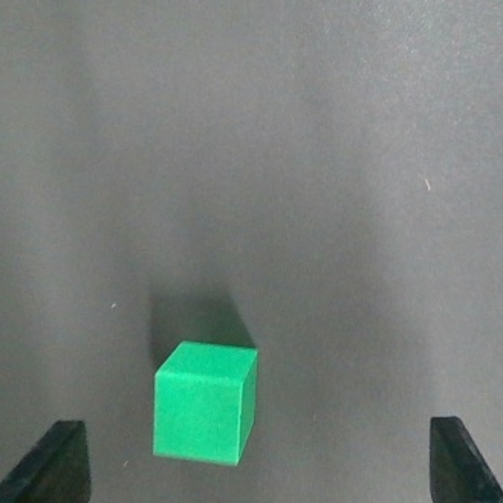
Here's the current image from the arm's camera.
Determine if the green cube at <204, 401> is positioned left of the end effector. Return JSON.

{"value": true}

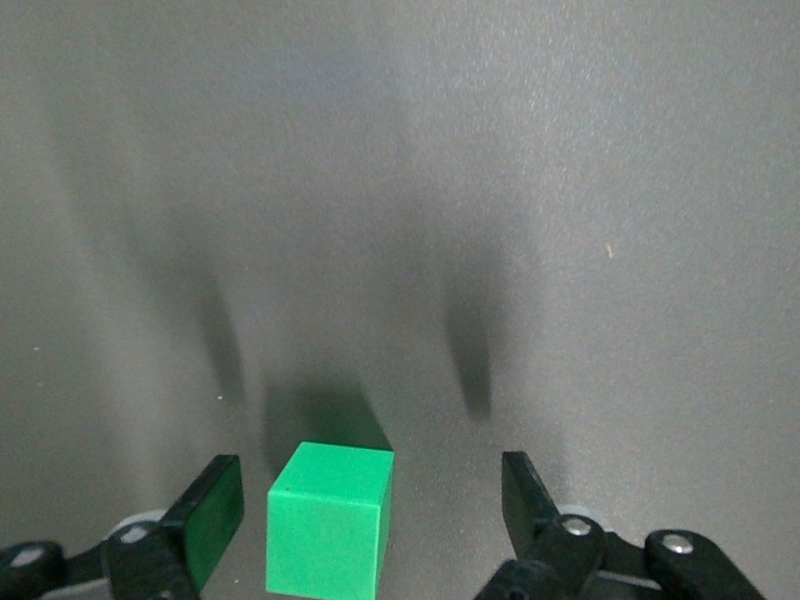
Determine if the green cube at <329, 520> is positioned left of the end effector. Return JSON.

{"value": true}

